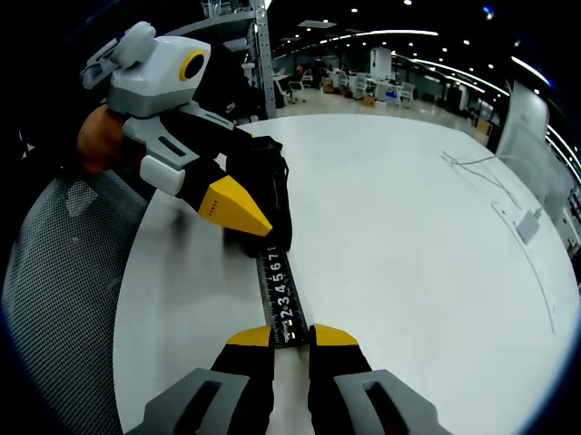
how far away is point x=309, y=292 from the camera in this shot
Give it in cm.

14.1 cm

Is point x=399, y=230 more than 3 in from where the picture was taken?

yes

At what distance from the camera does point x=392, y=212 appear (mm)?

187 mm

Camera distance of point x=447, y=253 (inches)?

5.7 in

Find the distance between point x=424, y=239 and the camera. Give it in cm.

15.9 cm

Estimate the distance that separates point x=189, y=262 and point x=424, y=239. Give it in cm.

23.2 cm

